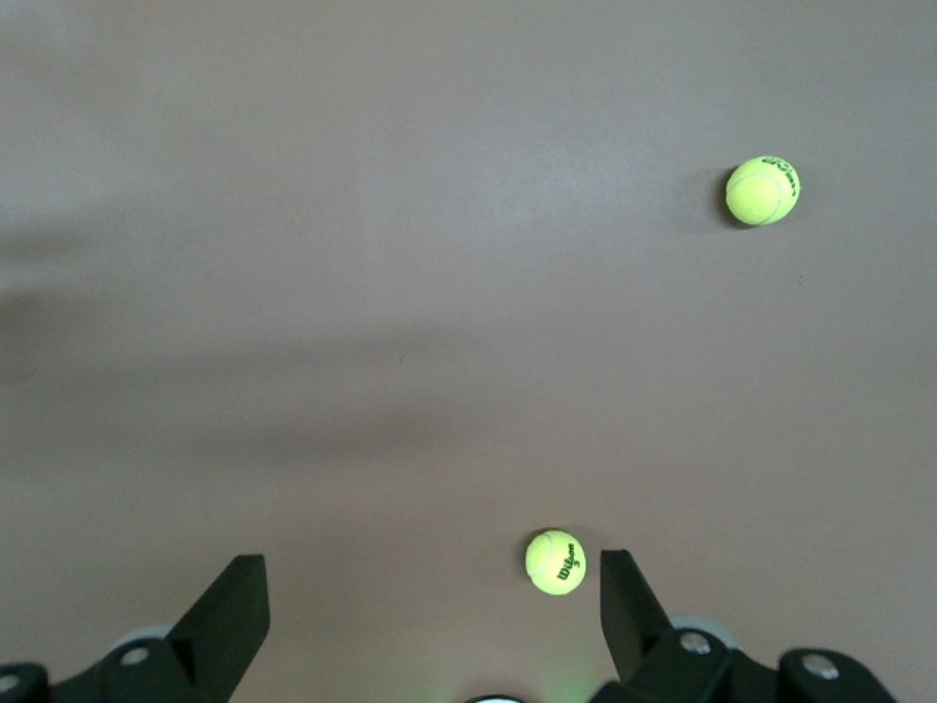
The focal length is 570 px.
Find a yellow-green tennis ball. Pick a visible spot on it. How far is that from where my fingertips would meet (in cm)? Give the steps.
Where the fingertips would meet: at (434, 560), depth: about 16.4 cm
Yellow-green tennis ball: at (763, 189), depth: about 54.8 cm
Ahead = object depth - fingertip depth = 54.8 - 16.4 = 38.4 cm
Right of the fingertips: about 29.5 cm
Down from the fingertips: about -22.0 cm
Total distance = sqrt(ahead^2 + right^2 + down^2) = sqrt(38.4^2 + 29.5^2 + (-22.0)^2) = 53.2 cm
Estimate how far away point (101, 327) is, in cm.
62.8
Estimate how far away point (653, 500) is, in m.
0.67
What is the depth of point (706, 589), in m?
0.69
